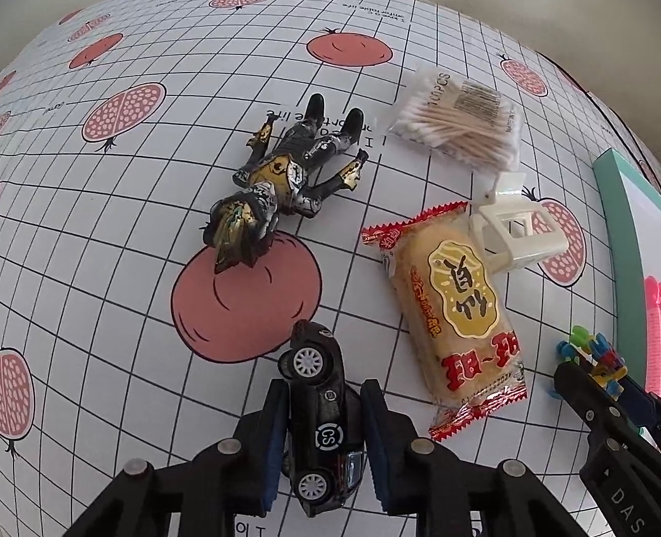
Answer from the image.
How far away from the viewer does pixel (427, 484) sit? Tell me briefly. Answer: The distance between the lens and pixel (427, 484) is 5.7 centimeters.
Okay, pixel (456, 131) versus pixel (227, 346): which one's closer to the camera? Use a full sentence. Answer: Between pixel (456, 131) and pixel (227, 346), the one that comes first in depth is pixel (227, 346).
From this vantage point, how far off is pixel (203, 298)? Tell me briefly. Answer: The scene depth at pixel (203, 298) is 13.0 centimeters.
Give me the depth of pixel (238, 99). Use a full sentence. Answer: The distance between the camera and pixel (238, 99) comes out to 17.0 centimeters.
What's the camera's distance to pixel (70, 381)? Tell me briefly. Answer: The depth of pixel (70, 381) is 10.7 centimeters.
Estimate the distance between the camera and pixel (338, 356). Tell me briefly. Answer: The depth of pixel (338, 356) is 10.3 centimeters.
